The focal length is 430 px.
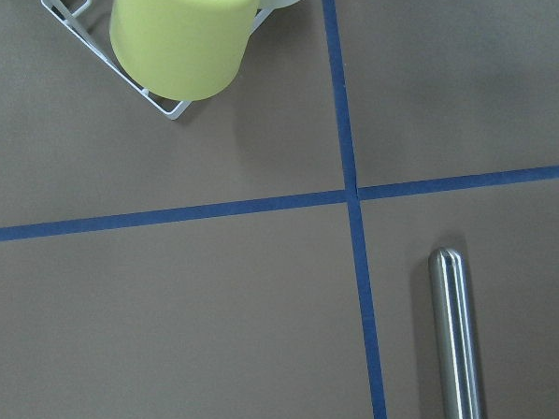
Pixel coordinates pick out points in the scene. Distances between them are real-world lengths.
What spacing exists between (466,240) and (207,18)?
24.8cm

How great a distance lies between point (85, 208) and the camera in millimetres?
323

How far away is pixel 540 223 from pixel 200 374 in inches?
11.07

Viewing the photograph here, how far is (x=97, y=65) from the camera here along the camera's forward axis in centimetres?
33.1

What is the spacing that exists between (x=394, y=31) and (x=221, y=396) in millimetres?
306

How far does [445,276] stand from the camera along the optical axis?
0.31 metres

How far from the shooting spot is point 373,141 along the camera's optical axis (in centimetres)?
33.4

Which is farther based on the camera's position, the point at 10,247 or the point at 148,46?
the point at 10,247

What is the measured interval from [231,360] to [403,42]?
10.84 inches

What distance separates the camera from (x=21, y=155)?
0.32 meters

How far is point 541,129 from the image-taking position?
33.9 centimetres

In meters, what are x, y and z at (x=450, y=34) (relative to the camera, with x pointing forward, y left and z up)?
(0.342, -0.133, 0.137)

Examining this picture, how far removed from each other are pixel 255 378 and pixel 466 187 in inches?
8.44

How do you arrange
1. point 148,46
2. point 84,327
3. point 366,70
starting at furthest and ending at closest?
1. point 366,70
2. point 84,327
3. point 148,46

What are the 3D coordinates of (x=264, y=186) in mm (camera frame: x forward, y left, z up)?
(329, 12, 17)

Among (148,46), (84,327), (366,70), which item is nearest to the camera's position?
(148,46)

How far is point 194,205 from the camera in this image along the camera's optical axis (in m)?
0.33

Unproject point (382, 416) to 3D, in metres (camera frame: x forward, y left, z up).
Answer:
(0.319, -0.076, -0.153)

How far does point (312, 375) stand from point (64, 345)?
0.18 metres

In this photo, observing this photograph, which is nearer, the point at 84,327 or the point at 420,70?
the point at 84,327

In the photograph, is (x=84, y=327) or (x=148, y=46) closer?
(x=148, y=46)

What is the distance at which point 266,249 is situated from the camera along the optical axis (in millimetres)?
325

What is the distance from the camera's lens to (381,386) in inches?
12.62
